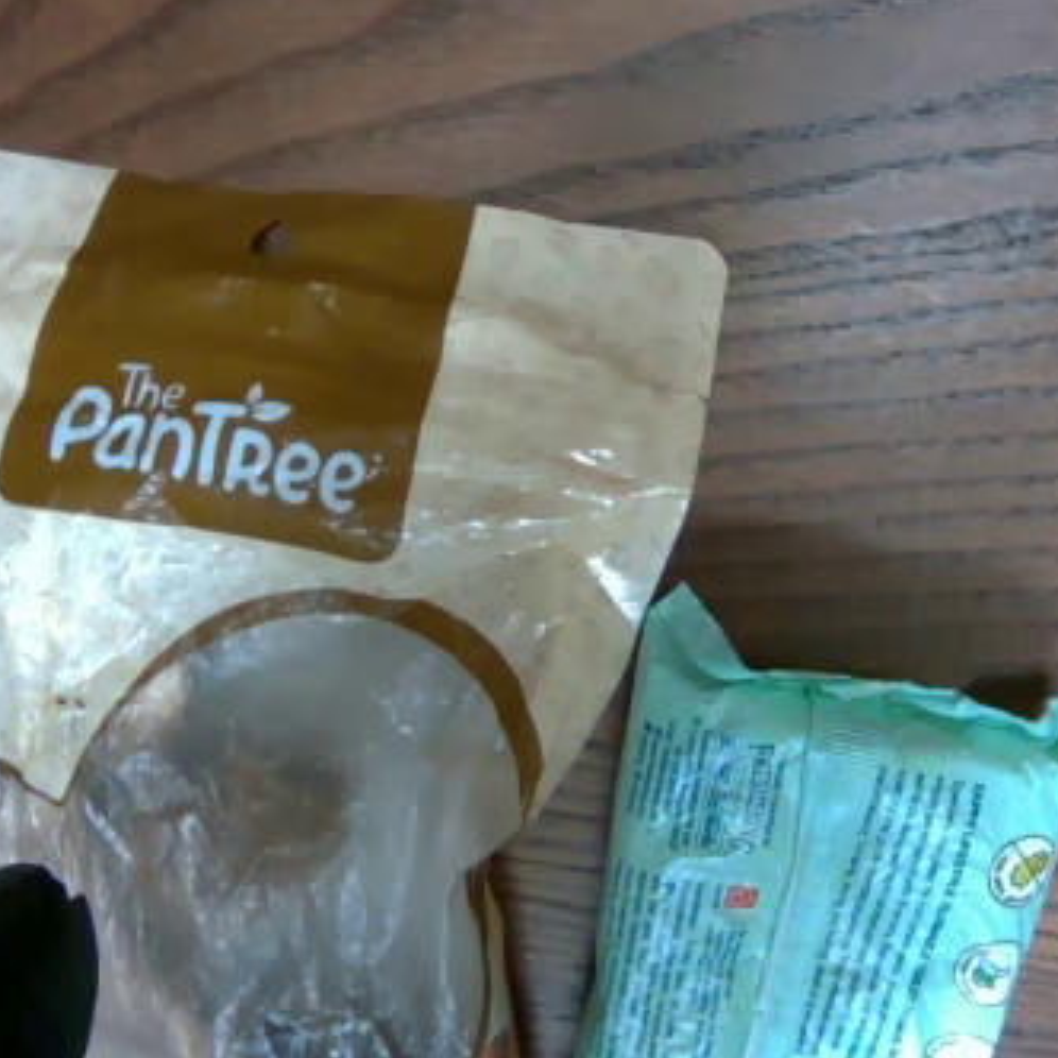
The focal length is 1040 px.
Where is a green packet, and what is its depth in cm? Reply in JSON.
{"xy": [842, 807], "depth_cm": 16.7}
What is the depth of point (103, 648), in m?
0.173
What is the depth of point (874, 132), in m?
0.172
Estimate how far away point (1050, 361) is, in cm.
17.6
